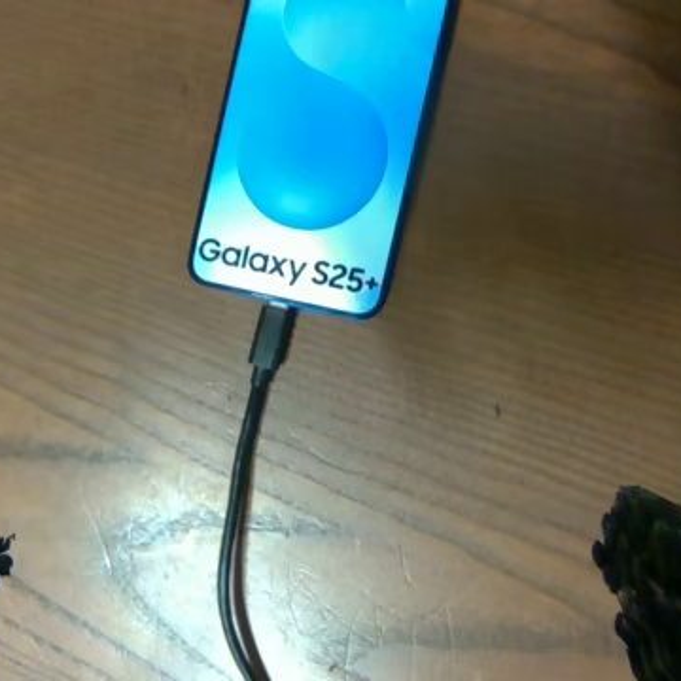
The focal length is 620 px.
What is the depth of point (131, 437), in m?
0.245
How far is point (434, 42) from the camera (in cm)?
21.5
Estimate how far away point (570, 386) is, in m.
0.215
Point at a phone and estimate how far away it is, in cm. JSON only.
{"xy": [339, 63], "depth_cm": 22.2}
